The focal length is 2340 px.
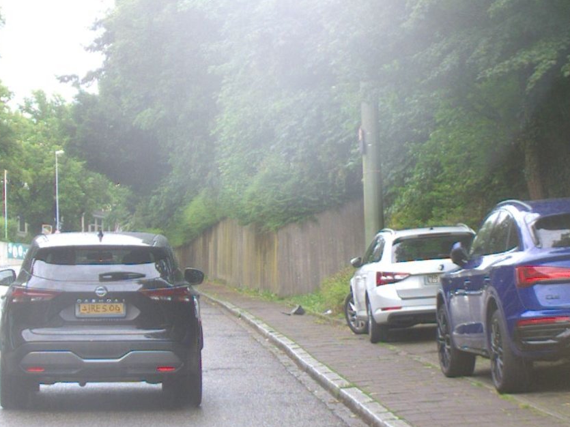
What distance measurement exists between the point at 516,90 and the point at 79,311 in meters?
18.7

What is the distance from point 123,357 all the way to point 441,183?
23.2m

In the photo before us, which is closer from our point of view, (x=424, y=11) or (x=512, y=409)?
(x=512, y=409)

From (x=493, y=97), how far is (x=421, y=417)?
52.2 ft

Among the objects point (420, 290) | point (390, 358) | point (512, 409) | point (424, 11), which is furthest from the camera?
point (424, 11)

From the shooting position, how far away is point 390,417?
62.5 feet

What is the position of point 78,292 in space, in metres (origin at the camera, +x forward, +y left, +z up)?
(19.94, 1.77, -0.67)

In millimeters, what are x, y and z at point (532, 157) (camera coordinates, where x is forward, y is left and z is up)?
(36658, -3840, 856)

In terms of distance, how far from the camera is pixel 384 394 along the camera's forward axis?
21460mm

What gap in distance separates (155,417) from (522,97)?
15916 mm

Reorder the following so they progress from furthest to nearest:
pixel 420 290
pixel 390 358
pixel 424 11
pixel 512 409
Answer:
pixel 424 11
pixel 420 290
pixel 390 358
pixel 512 409

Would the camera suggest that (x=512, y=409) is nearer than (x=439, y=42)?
Yes

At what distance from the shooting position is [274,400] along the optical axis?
73.1 feet

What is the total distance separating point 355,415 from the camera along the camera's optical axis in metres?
20.4

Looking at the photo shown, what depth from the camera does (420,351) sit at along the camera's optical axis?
29047 millimetres

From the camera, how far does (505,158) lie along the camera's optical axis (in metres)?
37.3

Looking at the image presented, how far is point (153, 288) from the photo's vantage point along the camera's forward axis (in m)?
20.1

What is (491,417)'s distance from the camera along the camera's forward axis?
1859cm

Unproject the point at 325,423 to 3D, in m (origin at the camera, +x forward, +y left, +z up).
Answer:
(19.53, -0.34, -1.75)

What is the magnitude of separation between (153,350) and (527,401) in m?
3.19

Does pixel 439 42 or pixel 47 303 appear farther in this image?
pixel 439 42

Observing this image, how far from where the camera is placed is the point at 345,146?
53602 millimetres

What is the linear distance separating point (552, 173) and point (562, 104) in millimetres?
1085
